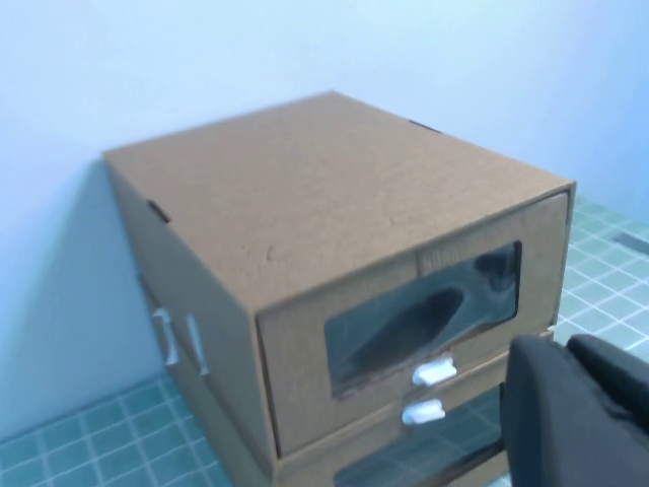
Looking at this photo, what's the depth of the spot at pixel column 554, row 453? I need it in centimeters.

7.7 cm

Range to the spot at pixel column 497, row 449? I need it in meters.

0.564 m

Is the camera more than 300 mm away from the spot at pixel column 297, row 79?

Yes

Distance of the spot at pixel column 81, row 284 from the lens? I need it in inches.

25.6 in

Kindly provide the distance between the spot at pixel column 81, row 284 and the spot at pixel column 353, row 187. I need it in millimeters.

329 mm

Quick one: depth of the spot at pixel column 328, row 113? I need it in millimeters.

656 mm

